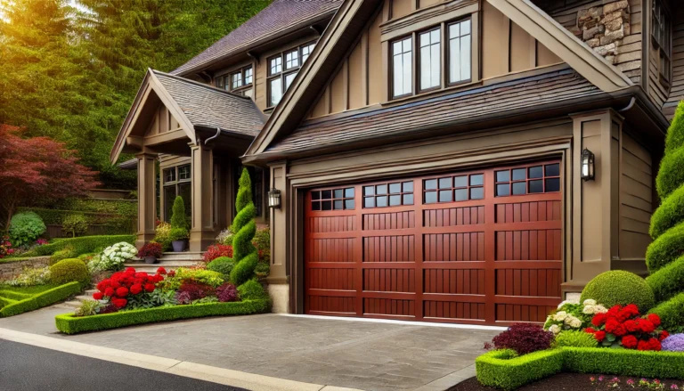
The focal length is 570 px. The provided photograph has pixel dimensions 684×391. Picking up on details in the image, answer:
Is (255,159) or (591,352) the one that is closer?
(591,352)

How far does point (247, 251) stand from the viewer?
41.3ft

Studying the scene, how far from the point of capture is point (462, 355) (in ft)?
24.0

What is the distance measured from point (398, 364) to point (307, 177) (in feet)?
20.4

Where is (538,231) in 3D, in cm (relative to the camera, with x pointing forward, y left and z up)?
(920, -320, -58)

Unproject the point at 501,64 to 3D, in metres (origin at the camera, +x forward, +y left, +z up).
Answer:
(10.05, -2.84, 2.33)

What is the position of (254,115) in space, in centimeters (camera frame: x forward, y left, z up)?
(1794, 278, 254)

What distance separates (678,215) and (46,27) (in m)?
34.0

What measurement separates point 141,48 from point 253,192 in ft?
58.9

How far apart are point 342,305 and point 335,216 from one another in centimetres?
188

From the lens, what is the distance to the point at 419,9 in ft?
36.7

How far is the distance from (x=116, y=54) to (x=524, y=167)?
89.6 ft

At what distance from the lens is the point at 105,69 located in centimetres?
3023

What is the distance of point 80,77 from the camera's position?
29.1 metres

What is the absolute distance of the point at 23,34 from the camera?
3017 centimetres

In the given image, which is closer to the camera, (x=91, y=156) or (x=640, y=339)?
(x=640, y=339)

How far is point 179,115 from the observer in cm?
1566

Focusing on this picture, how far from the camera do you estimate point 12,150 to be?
64.0 ft

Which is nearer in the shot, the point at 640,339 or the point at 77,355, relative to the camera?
the point at 640,339

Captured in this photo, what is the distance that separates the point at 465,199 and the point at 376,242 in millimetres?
2153

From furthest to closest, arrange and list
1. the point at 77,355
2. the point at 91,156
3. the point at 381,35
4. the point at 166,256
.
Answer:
the point at 91,156 → the point at 166,256 → the point at 381,35 → the point at 77,355

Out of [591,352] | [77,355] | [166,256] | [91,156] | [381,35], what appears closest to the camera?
[591,352]

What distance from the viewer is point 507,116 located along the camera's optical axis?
910cm
